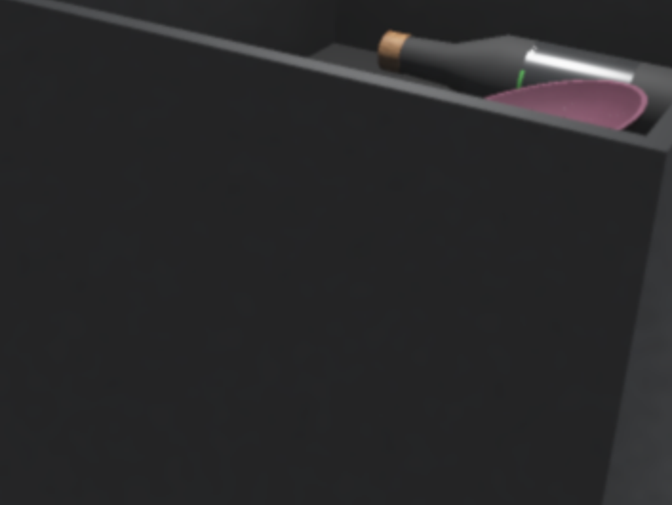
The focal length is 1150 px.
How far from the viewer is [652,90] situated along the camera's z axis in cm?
75.8

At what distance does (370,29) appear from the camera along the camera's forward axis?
3.110 feet

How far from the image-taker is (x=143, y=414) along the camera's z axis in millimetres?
363

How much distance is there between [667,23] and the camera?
32.58 inches

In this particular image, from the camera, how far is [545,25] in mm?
873

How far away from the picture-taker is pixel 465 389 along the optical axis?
0.298 metres
